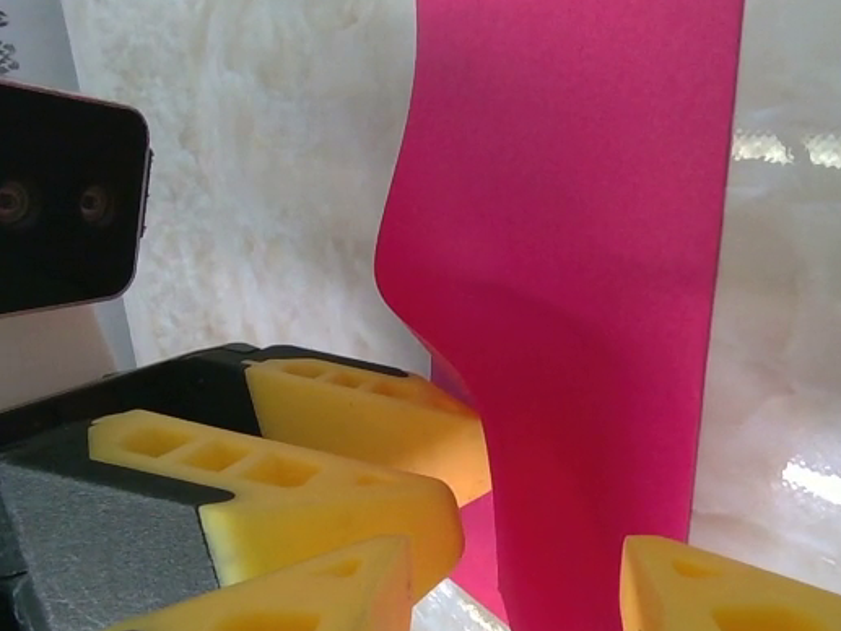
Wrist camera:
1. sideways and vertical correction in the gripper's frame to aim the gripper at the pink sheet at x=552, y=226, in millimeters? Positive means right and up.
[8, 29]
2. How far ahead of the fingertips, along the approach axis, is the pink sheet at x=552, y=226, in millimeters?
73
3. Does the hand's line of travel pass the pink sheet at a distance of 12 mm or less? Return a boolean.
False
